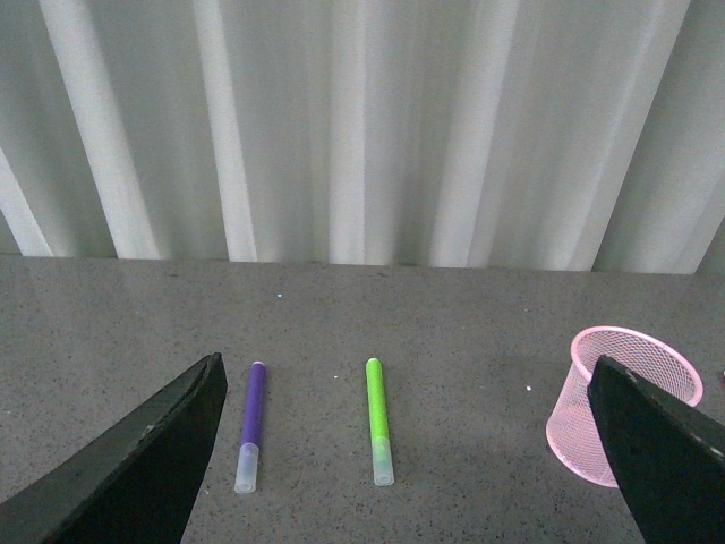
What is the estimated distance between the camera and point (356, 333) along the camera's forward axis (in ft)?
1.716

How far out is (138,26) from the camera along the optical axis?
0.515 m

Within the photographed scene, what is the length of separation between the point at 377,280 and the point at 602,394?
1.742ft

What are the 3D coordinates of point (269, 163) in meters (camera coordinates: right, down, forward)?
(-0.121, -0.149, 0.585)

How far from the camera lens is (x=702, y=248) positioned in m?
0.665

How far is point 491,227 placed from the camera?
0.627 m

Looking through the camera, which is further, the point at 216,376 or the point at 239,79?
the point at 239,79

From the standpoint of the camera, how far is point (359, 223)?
619mm

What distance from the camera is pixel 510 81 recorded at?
51.3 centimetres

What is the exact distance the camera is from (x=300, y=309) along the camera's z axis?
0.558 meters

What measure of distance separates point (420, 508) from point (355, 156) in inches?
15.77

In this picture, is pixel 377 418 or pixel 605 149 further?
pixel 605 149

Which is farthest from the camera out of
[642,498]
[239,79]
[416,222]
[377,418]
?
[416,222]

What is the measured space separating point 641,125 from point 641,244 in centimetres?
19.8

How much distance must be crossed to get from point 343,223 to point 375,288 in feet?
0.333

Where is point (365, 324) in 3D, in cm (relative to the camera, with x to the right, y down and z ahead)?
(0.4, 5.4, 53.7)

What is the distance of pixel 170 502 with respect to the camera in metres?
0.078

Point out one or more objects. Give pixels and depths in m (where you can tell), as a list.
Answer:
- pink cup [579,423]
- purple pen [250,424]: 0.395 m
- lime-green pen [378,419]: 0.402 m
